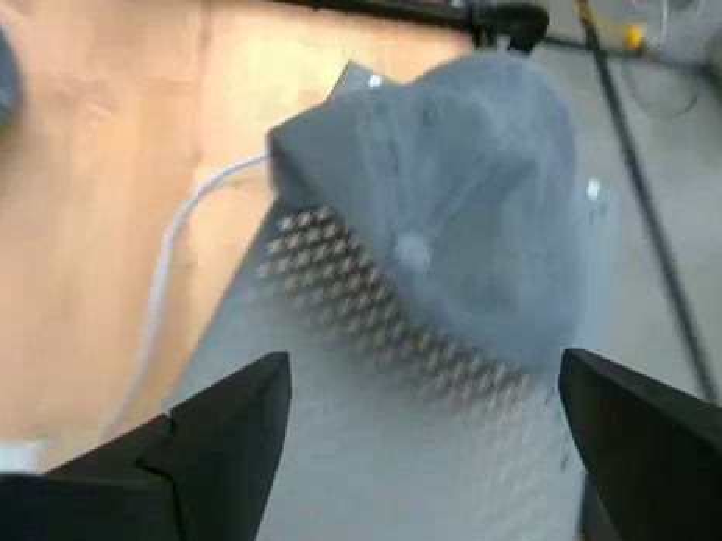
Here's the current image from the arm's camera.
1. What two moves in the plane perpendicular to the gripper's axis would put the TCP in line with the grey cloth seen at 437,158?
Move 1.5 cm to the right and 3.3 cm up.
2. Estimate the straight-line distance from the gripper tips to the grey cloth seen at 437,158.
It measures 11.3 cm.
